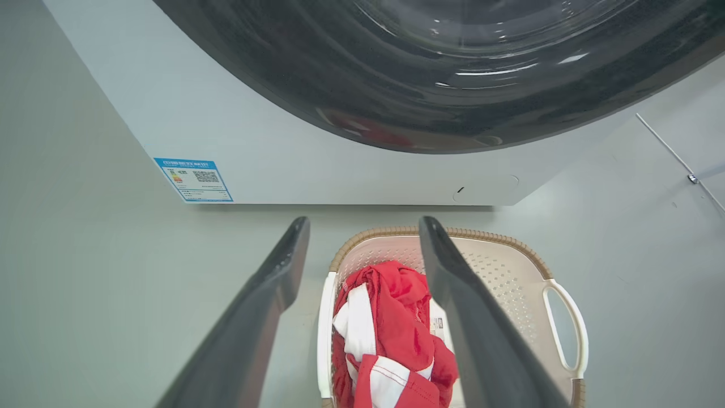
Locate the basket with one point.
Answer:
(493,237)

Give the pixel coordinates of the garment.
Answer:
(397, 317)

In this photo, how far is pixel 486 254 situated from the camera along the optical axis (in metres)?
0.378
